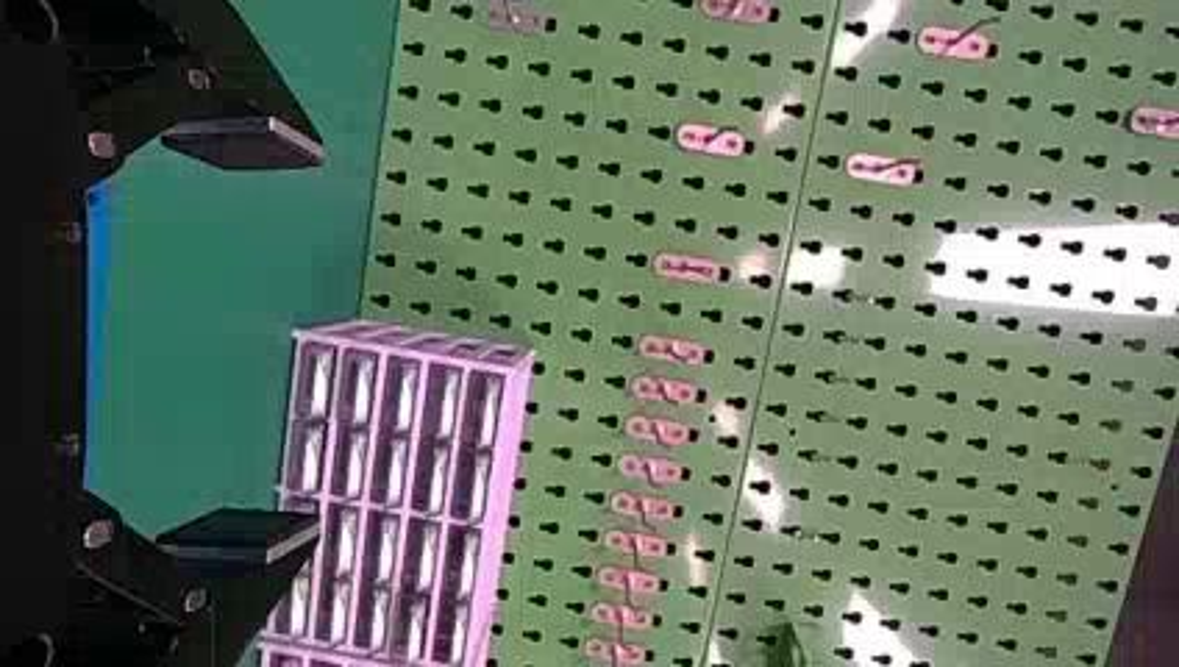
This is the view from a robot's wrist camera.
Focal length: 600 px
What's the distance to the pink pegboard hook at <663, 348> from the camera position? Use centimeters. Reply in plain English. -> The distance from the camera to the pink pegboard hook at <663, 348> is 73 cm.
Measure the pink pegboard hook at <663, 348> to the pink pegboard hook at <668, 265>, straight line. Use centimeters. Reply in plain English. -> The vector from the pink pegboard hook at <663, 348> to the pink pegboard hook at <668, 265> has a length of 10 cm.
